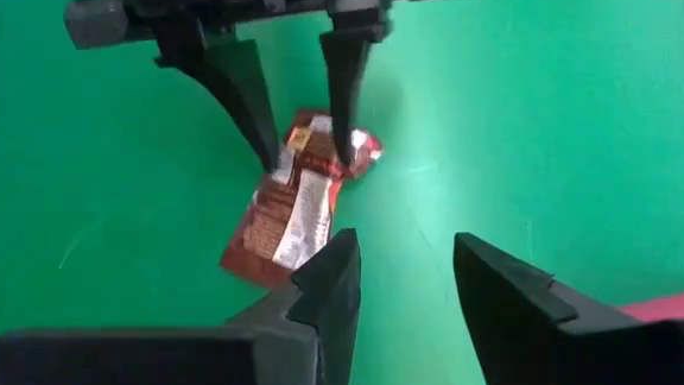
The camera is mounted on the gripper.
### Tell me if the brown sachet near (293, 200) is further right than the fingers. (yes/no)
No.

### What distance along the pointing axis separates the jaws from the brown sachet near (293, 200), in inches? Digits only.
5.5

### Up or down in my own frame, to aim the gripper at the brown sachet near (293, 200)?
down

